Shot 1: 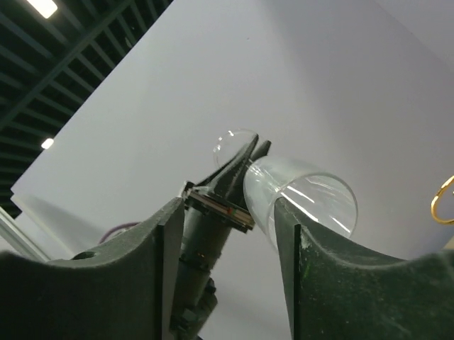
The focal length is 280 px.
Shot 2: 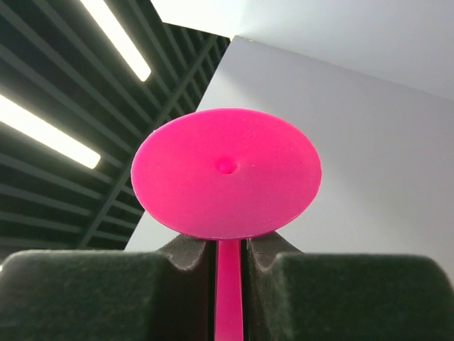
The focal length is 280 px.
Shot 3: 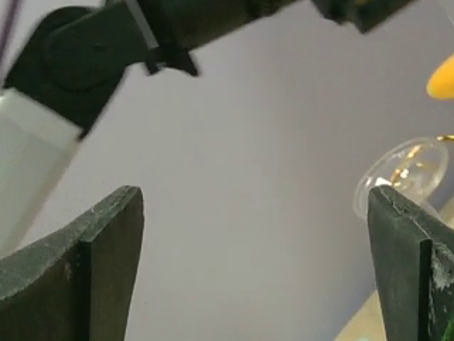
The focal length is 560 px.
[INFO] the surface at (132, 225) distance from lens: 14.0 cm
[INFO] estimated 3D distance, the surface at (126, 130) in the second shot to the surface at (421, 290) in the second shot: 235.3 cm
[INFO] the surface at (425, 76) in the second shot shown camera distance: 61.8 cm
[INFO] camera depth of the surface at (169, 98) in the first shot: 73.1 cm
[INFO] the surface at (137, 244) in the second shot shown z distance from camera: 75.7 cm
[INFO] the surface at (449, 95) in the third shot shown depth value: 36.5 cm
